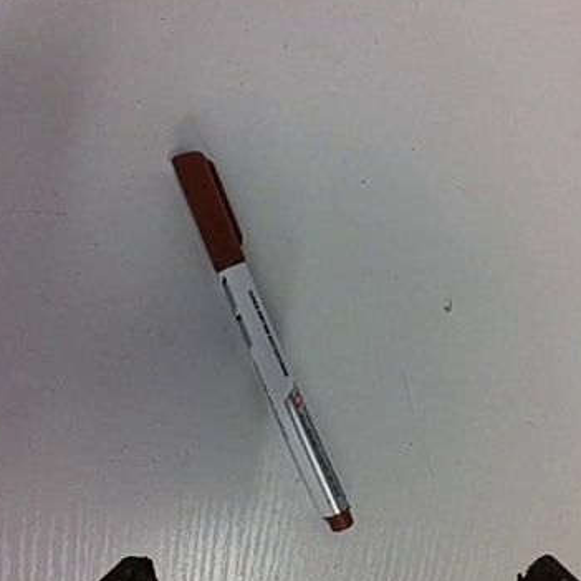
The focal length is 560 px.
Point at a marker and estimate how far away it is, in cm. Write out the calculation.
Position in the image: (199, 177)
Edge pixels: (188, 152), (339, 530)
Span in the image = √((339 - 188)² + (530 - 152)²) = 407 px
True span ≈ 14.5 cm
Distance = focal length × true span / span in the image = 560 × 14.5 / 407 = 20.0 cm
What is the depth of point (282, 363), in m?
0.194
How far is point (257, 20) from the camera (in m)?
0.208
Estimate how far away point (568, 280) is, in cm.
25.3
